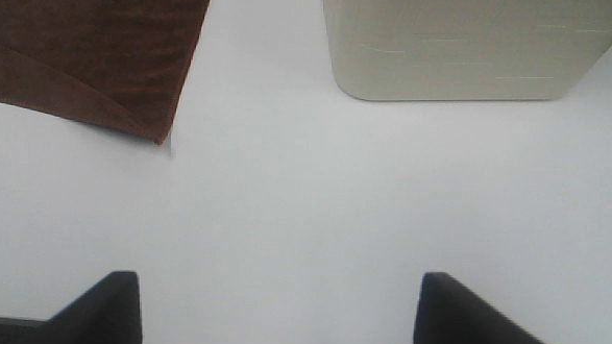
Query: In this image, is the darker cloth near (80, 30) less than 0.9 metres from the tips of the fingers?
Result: yes
